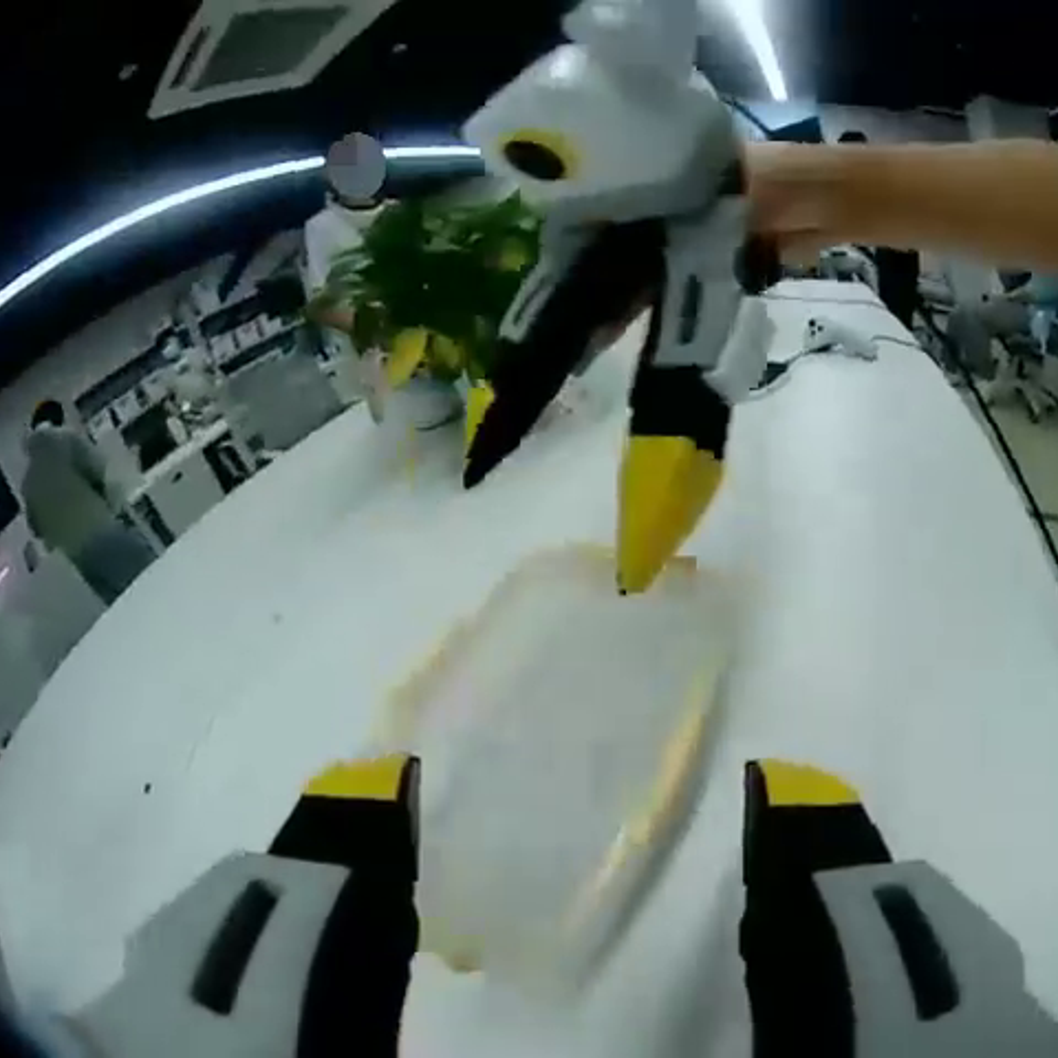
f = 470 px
To check whether a tray fits between them, you run a ruler from the potted plant toward the yellow-tipped point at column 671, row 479. Which way in the picture does it point, left or right?
Right
Putting the yellow-tipped point into the spot the potted plant currently occupies means moving it which way in the image, left or right?
Left
Which of the potted plant or the yellow-tipped point would a ball rolled straight from the camera at constant speed take longer to hit, if aimed at each in turn?
The potted plant
